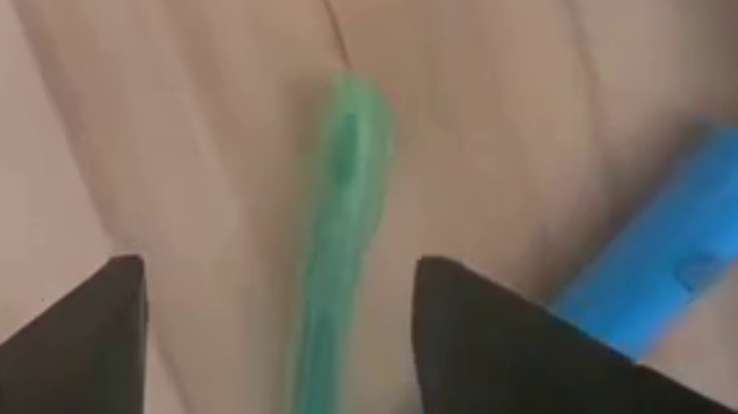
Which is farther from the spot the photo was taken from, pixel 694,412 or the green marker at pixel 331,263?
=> The green marker at pixel 331,263
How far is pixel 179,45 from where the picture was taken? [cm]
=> 15.1 cm
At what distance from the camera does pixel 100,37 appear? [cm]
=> 14.7 cm
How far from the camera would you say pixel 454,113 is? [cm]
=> 16.8 cm
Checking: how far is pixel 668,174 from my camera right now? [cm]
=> 18.3 cm
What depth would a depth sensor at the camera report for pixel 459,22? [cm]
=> 16.2 cm
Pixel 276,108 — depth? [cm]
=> 16.0 cm
